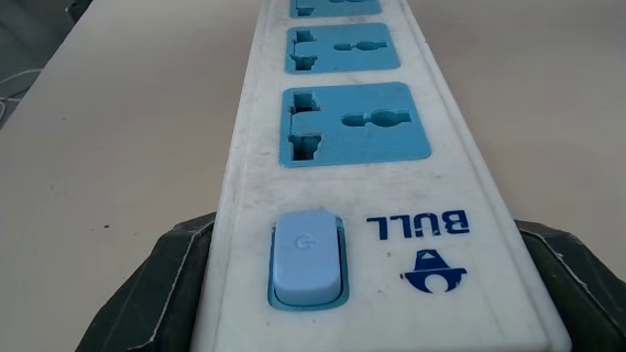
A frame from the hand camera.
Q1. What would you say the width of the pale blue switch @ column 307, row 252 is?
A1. 0.010 m

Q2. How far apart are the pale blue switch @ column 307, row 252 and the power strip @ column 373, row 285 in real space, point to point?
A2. 0.012 m

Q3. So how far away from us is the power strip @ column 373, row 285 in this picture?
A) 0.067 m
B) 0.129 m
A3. A)

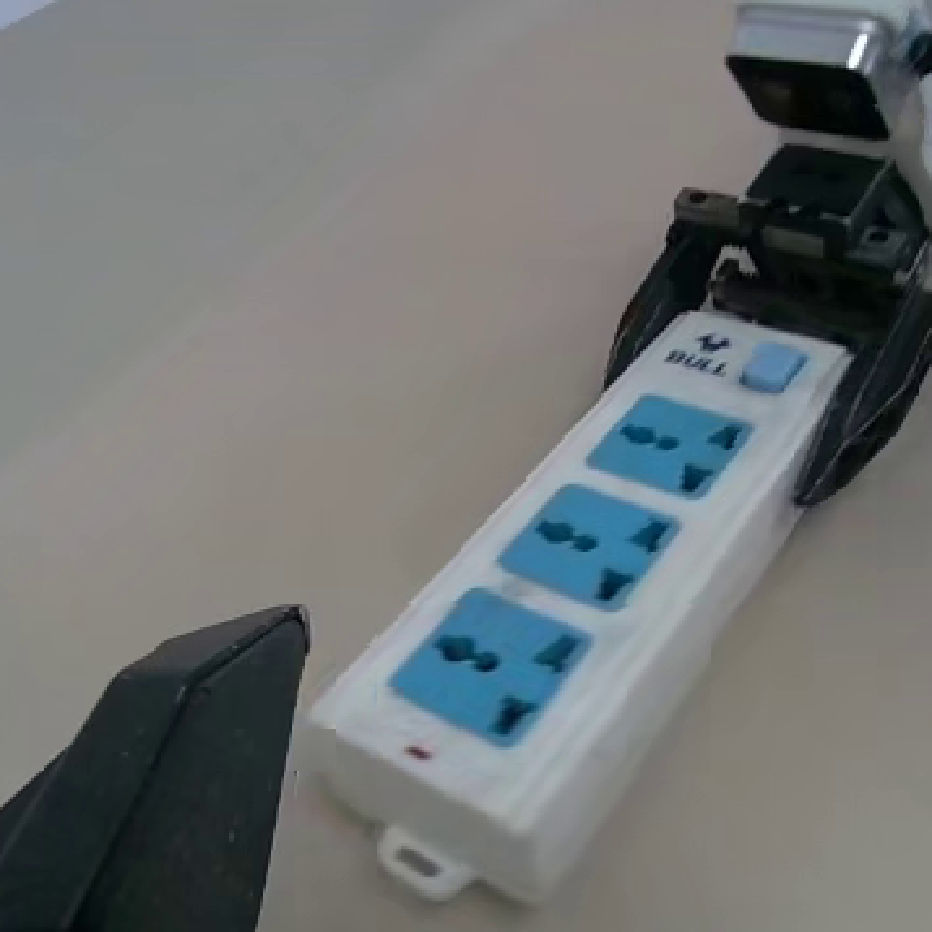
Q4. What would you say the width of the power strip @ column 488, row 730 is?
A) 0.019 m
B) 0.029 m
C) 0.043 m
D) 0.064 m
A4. D)

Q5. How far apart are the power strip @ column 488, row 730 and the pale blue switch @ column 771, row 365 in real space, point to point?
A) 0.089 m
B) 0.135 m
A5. B)

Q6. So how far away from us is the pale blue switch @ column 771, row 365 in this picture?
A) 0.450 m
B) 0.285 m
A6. B)

